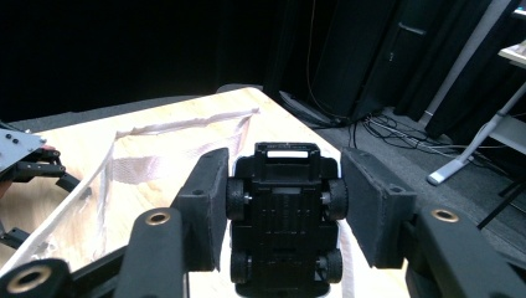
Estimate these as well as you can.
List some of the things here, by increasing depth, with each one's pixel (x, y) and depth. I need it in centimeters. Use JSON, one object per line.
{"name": "black curtain", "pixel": [57, 56], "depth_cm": 101.3}
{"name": "white table", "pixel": [503, 127], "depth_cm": 145.6}
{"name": "black curtain", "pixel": [488, 81], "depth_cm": 156.7}
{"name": "black curtain", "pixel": [448, 37], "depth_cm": 168.1}

